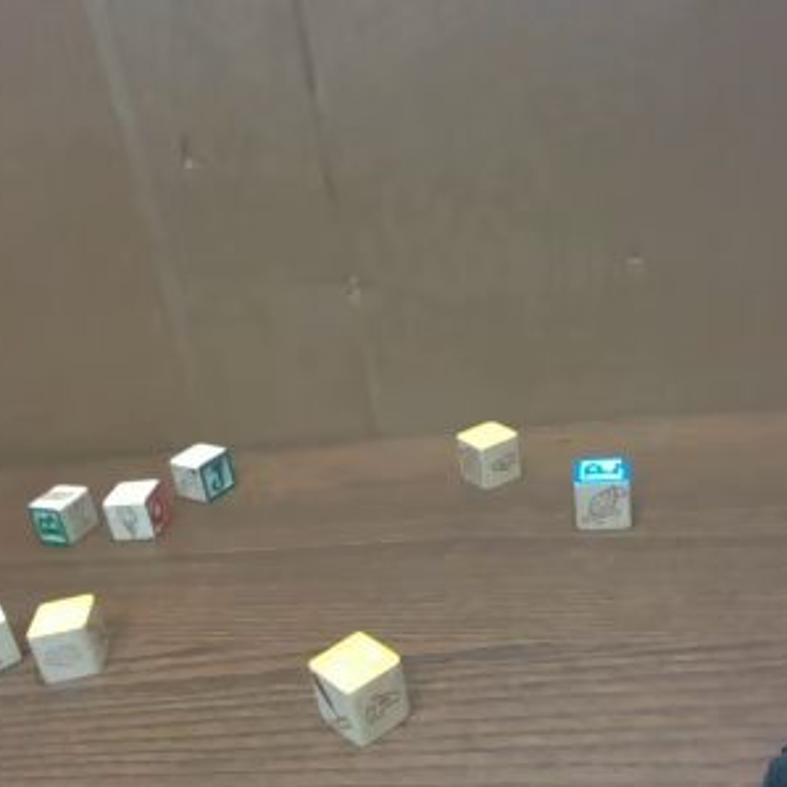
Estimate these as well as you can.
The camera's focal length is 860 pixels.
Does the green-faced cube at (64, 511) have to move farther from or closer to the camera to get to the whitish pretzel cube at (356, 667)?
Closer.

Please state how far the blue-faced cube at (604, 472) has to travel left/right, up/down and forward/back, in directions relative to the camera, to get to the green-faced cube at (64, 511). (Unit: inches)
Left 12.9 inches, then down 1.0 inches, then forward 4.0 inches.

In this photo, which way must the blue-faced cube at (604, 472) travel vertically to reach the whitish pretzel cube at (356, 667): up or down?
Down.

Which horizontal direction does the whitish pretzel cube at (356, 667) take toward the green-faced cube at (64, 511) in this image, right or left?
Left.

